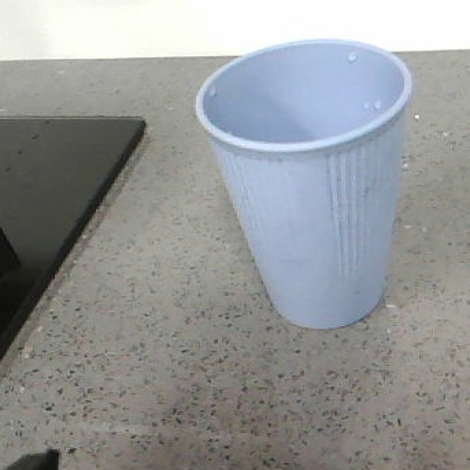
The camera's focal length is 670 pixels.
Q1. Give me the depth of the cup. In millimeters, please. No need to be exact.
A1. 244

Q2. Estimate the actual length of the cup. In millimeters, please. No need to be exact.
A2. 117

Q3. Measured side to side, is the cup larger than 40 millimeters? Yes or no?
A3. Yes.

